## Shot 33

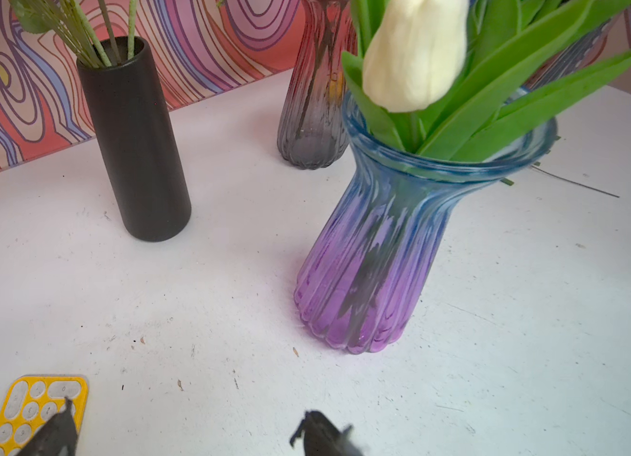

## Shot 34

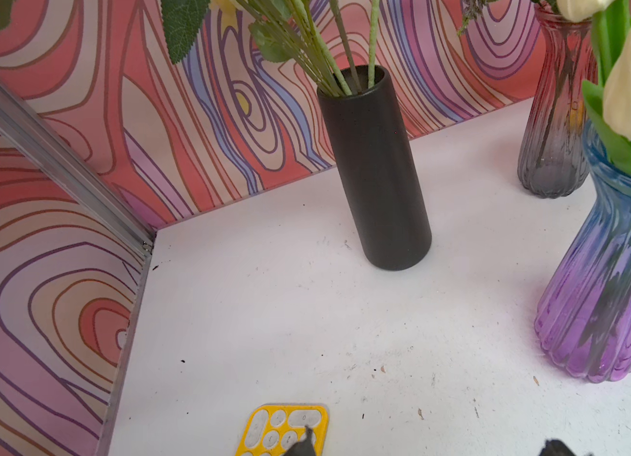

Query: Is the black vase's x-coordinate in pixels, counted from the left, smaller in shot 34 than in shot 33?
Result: no
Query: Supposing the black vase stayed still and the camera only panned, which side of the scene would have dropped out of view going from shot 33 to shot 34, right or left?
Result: right
